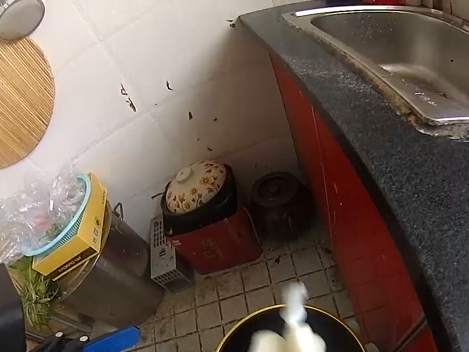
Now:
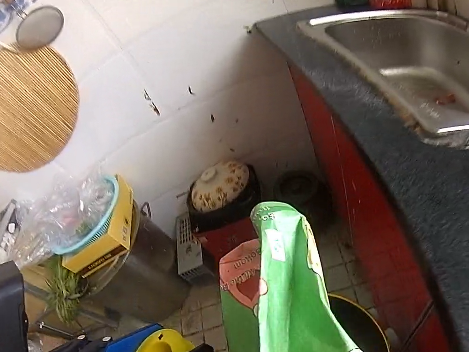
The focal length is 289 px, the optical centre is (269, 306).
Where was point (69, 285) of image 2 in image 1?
[39, 289]
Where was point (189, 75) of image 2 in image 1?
[167, 69]
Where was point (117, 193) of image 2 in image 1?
[89, 192]
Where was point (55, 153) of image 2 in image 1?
[29, 149]
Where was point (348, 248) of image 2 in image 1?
[328, 253]
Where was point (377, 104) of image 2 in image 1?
[366, 90]
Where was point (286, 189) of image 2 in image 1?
[265, 190]
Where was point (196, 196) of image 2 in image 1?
[170, 197]
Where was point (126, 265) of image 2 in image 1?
[97, 268]
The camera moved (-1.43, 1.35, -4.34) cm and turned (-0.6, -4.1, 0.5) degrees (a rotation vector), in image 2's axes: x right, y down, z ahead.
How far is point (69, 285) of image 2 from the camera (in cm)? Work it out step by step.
In image 1: (39, 289)
Lens distortion: too large to triangulate
Depth by eye ≈ 80.2 cm
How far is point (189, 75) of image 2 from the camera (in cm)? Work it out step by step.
In image 1: (167, 69)
Lens distortion: too large to triangulate
Depth by eye ≈ 61.2 cm
